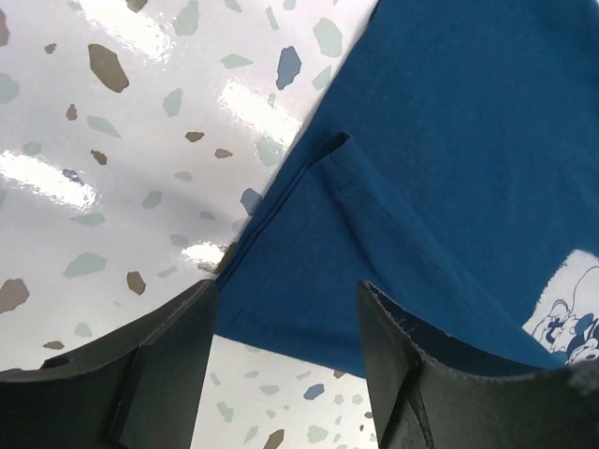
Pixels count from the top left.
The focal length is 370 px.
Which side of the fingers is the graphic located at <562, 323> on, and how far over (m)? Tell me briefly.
Looks like 0.251 m right.
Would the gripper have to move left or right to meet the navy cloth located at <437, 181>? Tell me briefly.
Easy: right.
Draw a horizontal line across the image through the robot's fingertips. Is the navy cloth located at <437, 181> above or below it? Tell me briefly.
In the image, the navy cloth located at <437, 181> is above the robot's fingertips.
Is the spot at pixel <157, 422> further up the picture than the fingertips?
No.
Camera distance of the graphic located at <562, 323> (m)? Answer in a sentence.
I'd say 0.339 m.
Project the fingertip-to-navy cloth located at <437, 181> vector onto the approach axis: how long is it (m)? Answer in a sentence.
I'd say 0.103 m.
